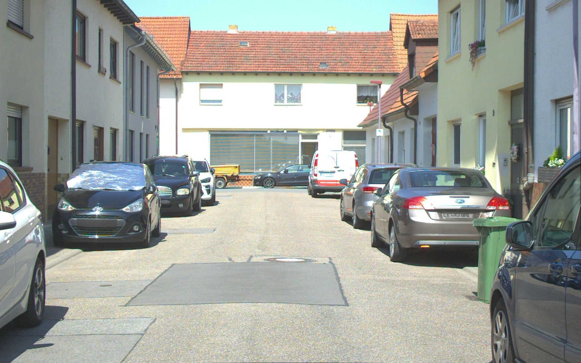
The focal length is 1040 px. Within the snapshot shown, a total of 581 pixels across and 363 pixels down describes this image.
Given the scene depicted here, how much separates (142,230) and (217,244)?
145cm

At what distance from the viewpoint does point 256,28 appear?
6364 cm

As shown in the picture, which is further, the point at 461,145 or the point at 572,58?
the point at 461,145

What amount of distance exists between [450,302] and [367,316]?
1548 millimetres

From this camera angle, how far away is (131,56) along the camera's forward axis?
3526 cm

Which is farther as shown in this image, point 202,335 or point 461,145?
point 461,145

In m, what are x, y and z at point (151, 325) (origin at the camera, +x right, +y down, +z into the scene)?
(-1.26, 1.35, 9.52)

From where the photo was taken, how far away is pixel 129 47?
35.1m

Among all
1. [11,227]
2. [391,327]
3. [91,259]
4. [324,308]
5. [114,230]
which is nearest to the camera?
[11,227]

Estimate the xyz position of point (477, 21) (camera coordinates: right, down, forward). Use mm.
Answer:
(4492, -3707, 24694)

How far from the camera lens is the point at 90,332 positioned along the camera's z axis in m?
9.18

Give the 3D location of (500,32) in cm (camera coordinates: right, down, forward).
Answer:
(451, -307, 2210)

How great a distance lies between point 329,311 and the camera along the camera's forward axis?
10.4 meters

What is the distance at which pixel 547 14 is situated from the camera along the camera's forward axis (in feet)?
60.0

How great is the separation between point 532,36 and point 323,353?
492 inches

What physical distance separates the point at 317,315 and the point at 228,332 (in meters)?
1.28

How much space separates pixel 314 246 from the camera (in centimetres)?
1816

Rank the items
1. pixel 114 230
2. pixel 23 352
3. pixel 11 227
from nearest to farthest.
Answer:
pixel 11 227
pixel 23 352
pixel 114 230

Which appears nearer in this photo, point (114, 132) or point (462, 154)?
point (462, 154)

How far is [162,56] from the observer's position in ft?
147

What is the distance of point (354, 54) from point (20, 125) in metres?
40.6

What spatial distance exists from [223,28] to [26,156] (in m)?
42.8

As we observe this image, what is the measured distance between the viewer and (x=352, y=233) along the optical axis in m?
21.5
